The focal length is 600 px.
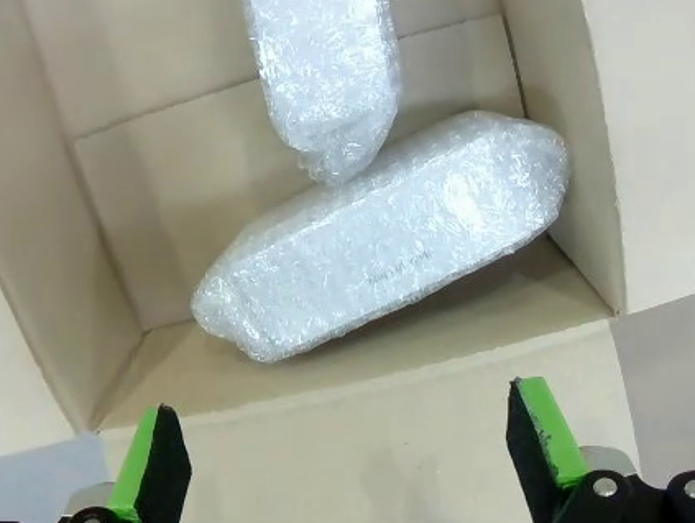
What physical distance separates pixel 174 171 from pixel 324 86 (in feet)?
0.41

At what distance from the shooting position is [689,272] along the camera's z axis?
22.0cm

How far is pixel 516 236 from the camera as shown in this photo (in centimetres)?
24.4

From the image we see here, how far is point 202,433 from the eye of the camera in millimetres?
260

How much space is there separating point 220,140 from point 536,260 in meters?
0.18

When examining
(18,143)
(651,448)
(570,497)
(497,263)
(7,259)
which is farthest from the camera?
(651,448)

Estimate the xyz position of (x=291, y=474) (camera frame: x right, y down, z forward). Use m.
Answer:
(-0.024, 0.094, 0.251)

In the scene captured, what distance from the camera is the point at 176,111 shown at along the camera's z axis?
29.9 centimetres

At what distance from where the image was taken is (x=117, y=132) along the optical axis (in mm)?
303

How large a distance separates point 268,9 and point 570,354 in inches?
7.31

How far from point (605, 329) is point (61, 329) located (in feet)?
0.82

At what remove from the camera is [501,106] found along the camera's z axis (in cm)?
29.6

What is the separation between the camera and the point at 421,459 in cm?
24.3

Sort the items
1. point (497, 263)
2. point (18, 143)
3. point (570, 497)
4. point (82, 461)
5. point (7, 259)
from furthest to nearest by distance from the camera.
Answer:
1. point (82, 461)
2. point (497, 263)
3. point (18, 143)
4. point (7, 259)
5. point (570, 497)

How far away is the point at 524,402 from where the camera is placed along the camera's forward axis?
0.12m

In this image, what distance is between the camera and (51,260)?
27.0cm

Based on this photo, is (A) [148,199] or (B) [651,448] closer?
(A) [148,199]

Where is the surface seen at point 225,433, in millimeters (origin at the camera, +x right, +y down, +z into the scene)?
(-54, 78, 258)

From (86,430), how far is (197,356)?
0.242ft

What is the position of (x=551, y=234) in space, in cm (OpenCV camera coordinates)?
(11.3, -1.4, 31.7)

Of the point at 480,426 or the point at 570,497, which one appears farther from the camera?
the point at 480,426

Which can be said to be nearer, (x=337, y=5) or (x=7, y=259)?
(x=337, y=5)

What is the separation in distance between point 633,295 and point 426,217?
0.09 m
